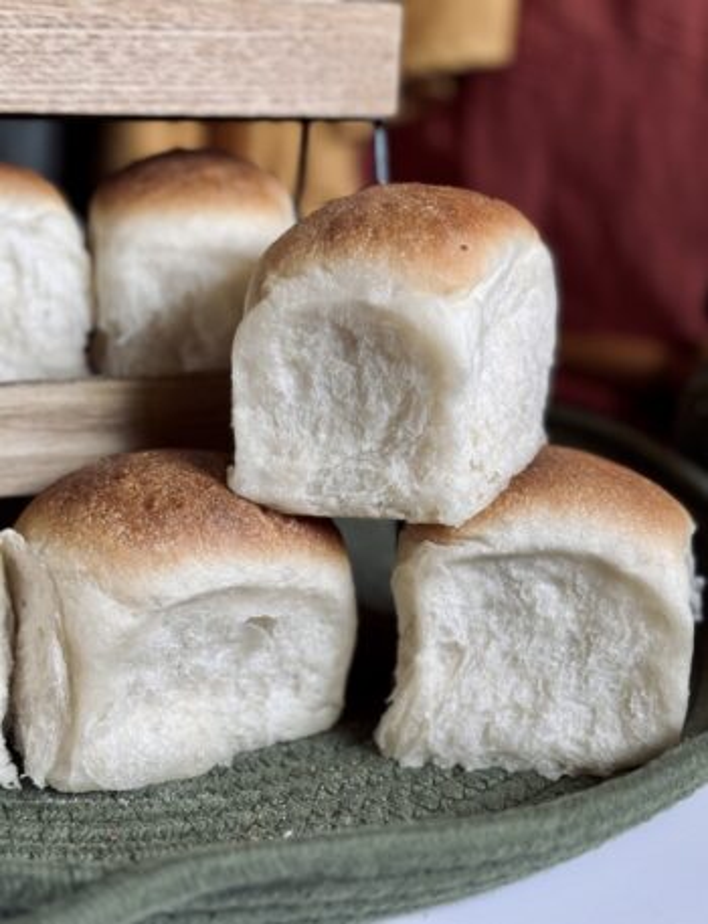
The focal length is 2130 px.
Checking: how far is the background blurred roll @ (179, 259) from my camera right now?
56.5 centimetres
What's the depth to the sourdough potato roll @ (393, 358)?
50.1 centimetres
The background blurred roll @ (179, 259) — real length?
6.5 centimetres
